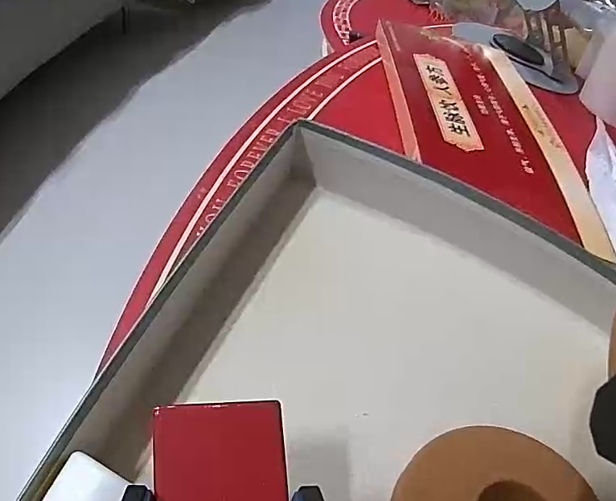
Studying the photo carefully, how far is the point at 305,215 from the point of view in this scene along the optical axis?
23.5cm

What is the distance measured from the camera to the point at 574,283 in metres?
0.217

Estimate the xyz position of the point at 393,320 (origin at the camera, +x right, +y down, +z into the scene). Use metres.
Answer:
(0.036, 0.028, 0.205)

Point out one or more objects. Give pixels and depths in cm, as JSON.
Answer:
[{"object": "shallow grey tray", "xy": [395, 312], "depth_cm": 20.8}]

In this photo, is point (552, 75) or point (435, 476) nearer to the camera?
point (435, 476)

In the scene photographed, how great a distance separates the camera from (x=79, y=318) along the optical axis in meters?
0.692

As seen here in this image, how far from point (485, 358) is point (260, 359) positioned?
96 millimetres

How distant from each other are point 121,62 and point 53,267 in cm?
72.3

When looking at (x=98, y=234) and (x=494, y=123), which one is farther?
(x=98, y=234)

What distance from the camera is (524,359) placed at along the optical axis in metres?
0.203

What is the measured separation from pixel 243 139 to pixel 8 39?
773 mm

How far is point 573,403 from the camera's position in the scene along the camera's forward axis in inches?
7.60

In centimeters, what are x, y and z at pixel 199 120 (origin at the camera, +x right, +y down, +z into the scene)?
(-22.8, -30.0, 107.1)

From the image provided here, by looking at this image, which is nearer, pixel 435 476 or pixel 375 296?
pixel 435 476

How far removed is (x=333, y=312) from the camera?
8.03 inches

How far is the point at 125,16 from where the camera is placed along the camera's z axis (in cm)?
133.1

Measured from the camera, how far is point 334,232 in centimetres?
23.1

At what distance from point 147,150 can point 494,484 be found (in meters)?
0.962
